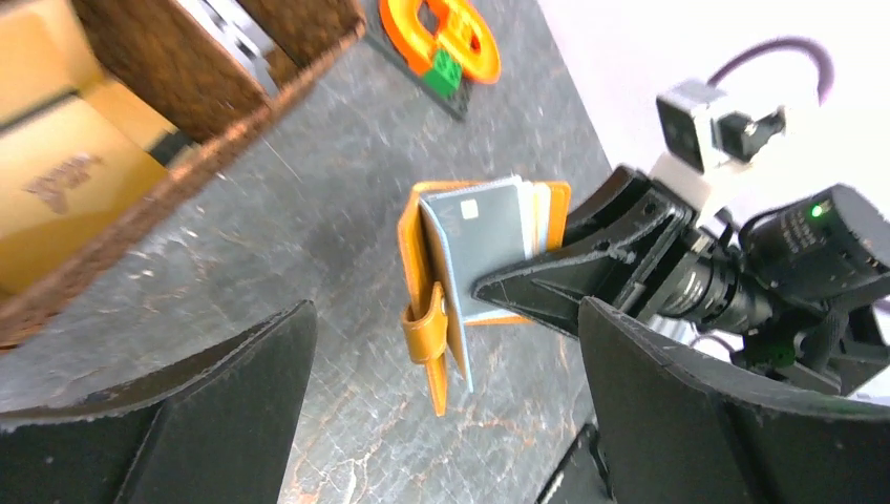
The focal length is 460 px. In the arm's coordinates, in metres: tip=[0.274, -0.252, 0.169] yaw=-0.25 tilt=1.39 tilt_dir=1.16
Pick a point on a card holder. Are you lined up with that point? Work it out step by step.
Card holder: at (427, 324)
Where the gripper would land, going straight down: (260, 376)
Error right in the image: about 0.023 m
Error up in the image: about 0.008 m
Image right, in the arm's axes = (cos(yaw), sin(yaw)) = (cos(-0.25), sin(-0.25)) = (0.969, -0.247)
Image up, in the arm's axes = (-sin(yaw), cos(yaw)) = (0.247, 0.969)
Move = error right * image right + error up * image up = 0.023 * (0.969, -0.247) + 0.008 * (0.247, 0.969) = (0.024, 0.002) m
Target = tip + move = (0.274, -0.252) + (0.024, 0.002) = (0.298, -0.250) m
Length of the move = sqrt(0.024^2 + 0.002^2) = 0.024 m
Lined up (within 0.02 m)? 0.024 >= 0.02, so no
